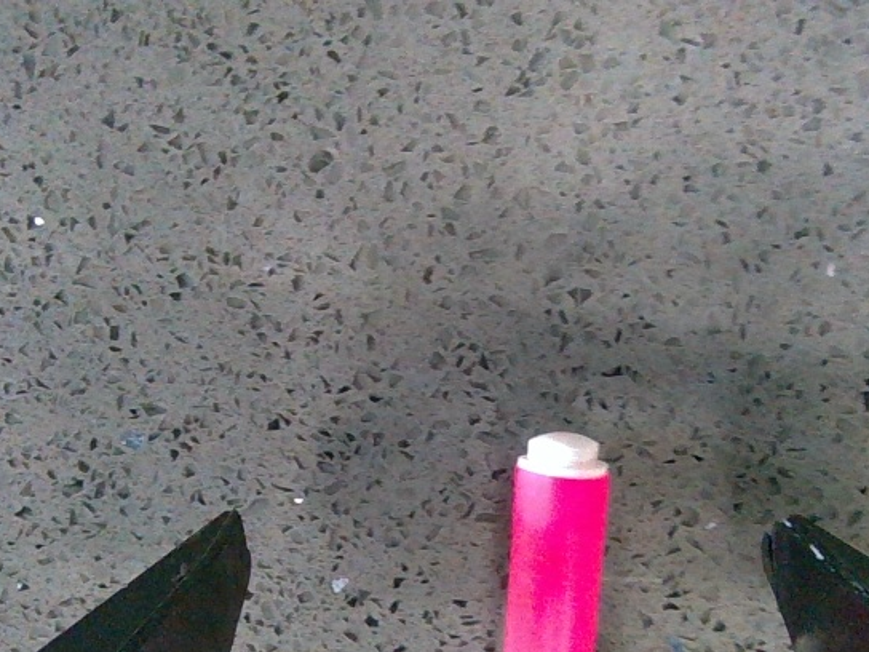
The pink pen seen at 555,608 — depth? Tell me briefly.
Around 101 millimeters.
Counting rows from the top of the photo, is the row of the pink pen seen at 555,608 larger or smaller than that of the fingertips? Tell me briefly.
The row number is larger for the pink pen seen at 555,608.
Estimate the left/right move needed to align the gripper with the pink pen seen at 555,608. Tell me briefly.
Roughly 10 millimeters to the right.
